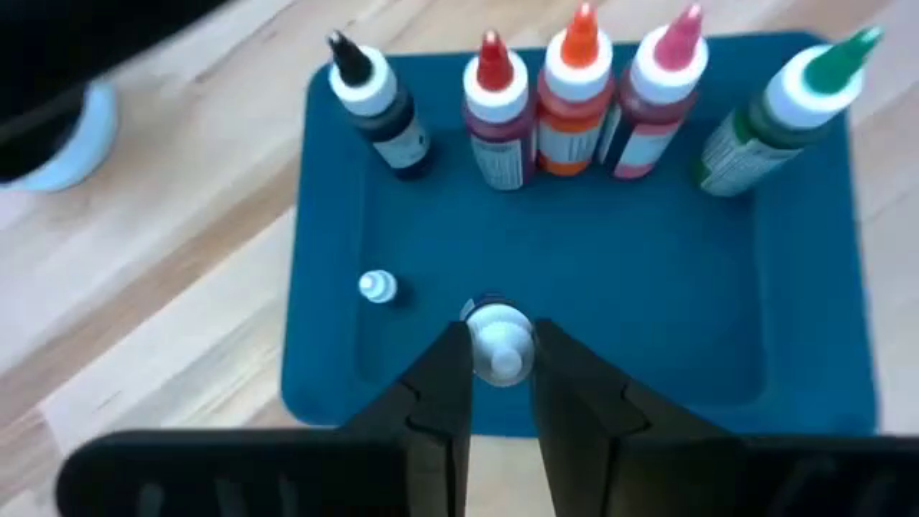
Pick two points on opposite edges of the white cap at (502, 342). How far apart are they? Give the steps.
Real size ~ 1.8 cm
Endpoints: (495, 303), (510, 385)
Size in the image = sqrt((510 - 495)**2 + (385 - 303)**2) = 83 px
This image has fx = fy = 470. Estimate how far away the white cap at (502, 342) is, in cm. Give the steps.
Distance from the camera = focal length * real size / size in the image = 470 * 1.8 / 83 = 10.2 cm
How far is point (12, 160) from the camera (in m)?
0.27
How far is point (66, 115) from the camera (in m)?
0.29
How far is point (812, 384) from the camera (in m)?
0.21
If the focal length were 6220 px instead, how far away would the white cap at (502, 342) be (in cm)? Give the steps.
Distance from the camera = focal length * real size / size in the image = 6220 * 1.8 / 83 = 134.9 cm
